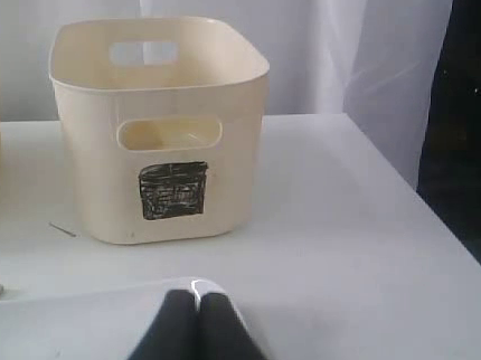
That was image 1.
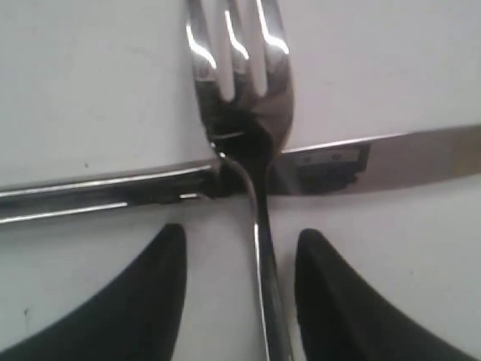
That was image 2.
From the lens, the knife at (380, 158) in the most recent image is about 12 cm away.
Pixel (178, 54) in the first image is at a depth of 62 cm.
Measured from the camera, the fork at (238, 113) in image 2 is 11 cm away.
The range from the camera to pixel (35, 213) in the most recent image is 11 cm.
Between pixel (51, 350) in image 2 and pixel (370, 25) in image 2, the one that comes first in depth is pixel (51, 350) in image 2.
